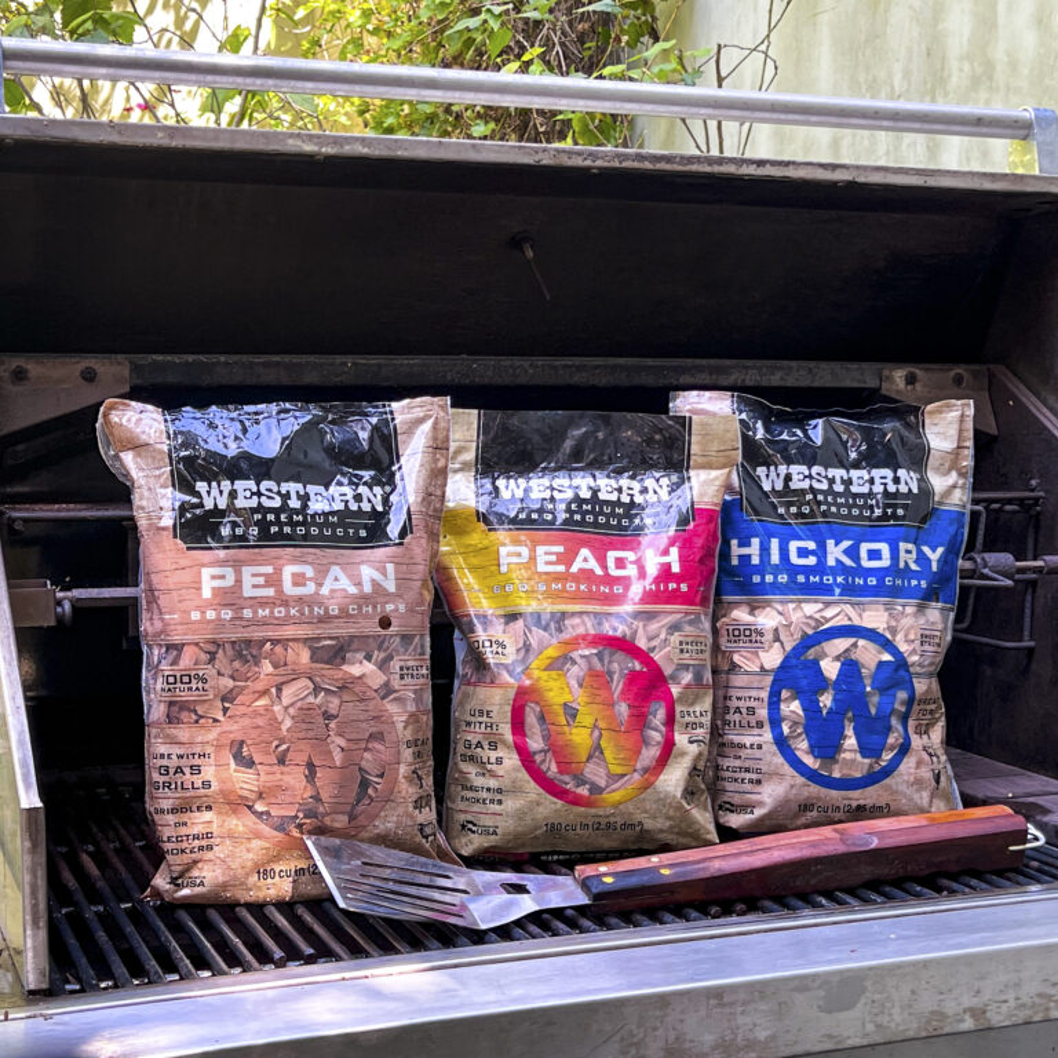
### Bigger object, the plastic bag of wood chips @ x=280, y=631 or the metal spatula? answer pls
the metal spatula

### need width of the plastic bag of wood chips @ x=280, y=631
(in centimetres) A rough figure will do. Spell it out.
seventeen centimetres

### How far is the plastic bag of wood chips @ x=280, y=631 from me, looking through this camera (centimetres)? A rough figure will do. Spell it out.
one hundred thirty-one centimetres

